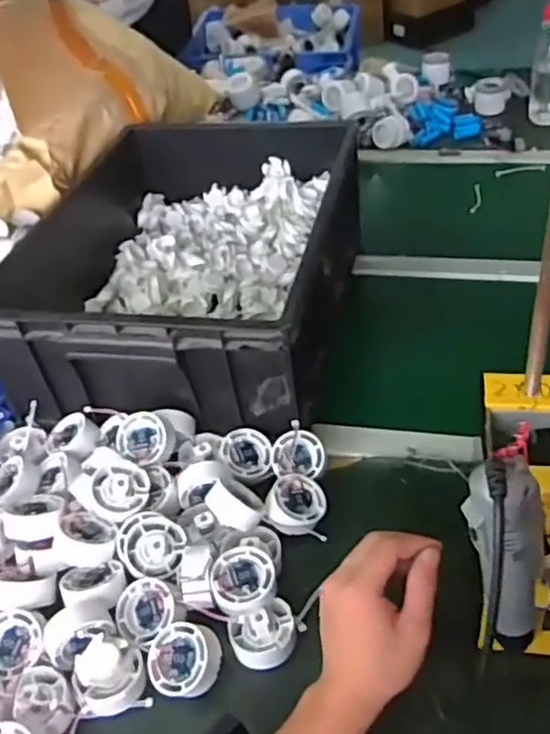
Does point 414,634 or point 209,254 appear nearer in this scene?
point 414,634

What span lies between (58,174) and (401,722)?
76.2 centimetres

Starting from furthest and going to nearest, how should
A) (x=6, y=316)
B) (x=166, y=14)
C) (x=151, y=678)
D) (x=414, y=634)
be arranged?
(x=166, y=14)
(x=6, y=316)
(x=151, y=678)
(x=414, y=634)

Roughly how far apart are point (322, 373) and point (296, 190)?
285 mm

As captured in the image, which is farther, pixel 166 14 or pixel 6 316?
pixel 166 14

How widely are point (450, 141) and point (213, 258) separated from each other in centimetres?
59.2

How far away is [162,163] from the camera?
1048 mm

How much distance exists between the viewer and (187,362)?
0.704m

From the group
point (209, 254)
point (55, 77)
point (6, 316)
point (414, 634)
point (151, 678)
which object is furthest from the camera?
point (55, 77)

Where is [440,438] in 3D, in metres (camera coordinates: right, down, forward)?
(0.173, 0.075, 0.716)

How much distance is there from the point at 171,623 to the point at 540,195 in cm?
91.4

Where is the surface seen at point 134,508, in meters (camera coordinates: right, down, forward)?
(-0.132, 0.134, 0.666)

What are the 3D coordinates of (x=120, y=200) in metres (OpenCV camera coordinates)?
(-0.224, -0.241, 1.035)

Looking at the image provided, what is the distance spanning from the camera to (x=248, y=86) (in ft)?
4.523

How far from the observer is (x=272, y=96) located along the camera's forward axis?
142.5 centimetres

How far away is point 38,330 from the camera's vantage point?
2.325ft

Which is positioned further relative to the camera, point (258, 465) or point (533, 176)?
point (533, 176)

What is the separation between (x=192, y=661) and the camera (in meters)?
0.553

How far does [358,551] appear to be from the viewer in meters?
0.493

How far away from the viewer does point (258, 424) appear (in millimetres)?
731

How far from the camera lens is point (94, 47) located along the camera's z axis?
107.5 cm

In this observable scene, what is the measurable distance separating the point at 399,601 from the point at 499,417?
0.178 meters

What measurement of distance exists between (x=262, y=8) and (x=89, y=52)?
1.380m
